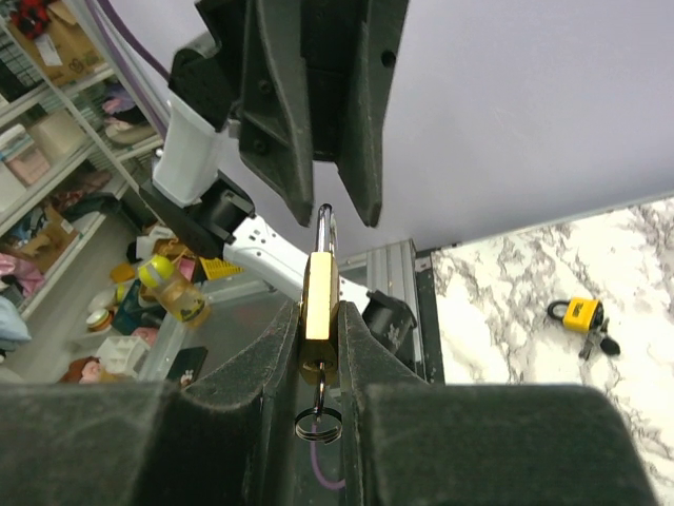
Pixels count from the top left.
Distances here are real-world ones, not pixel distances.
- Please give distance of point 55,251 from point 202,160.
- Around 6.5 feet, point to point.
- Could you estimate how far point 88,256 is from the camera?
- That's 8.1 feet.
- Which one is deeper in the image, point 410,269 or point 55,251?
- Point 55,251, it's more distant.
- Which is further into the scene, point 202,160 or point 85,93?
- Point 85,93.
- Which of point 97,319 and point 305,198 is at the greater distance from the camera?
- Point 97,319 is farther.
